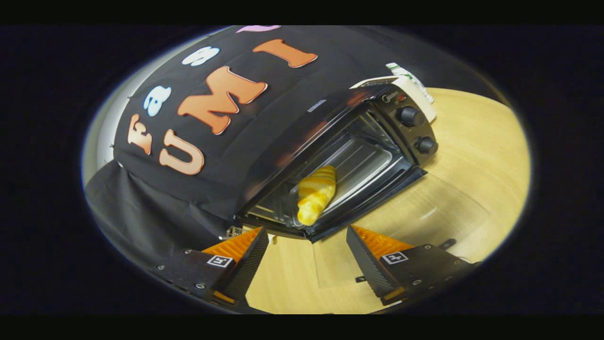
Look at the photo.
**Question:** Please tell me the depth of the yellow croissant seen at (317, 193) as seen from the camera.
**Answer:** 270 mm.

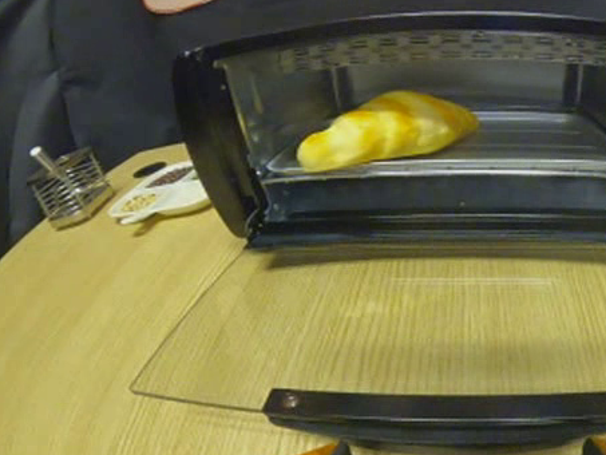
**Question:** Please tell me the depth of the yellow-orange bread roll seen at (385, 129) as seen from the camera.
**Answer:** 278 mm.

